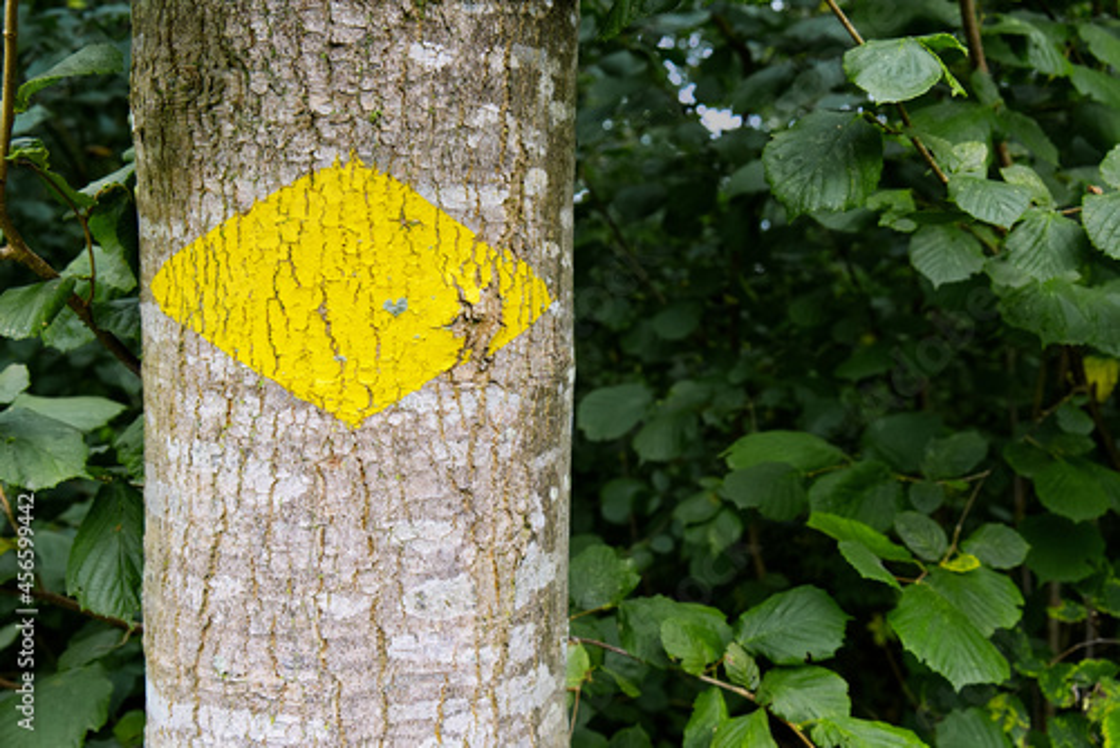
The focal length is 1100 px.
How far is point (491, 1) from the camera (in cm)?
49.3
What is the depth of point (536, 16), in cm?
50.7
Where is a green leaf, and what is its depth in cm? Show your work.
Location: (110, 554)
Edge pixels: (101, 614), (117, 482)
Apparent span = sqrt((117 - 101)^2 + (614 - 482)^2) = 133 px
Actual span: about 7.5 cm
Distance = focal length * actual span / apparent span = 1100 * 7.5 / 133 = 62.0 cm
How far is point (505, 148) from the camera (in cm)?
50.1
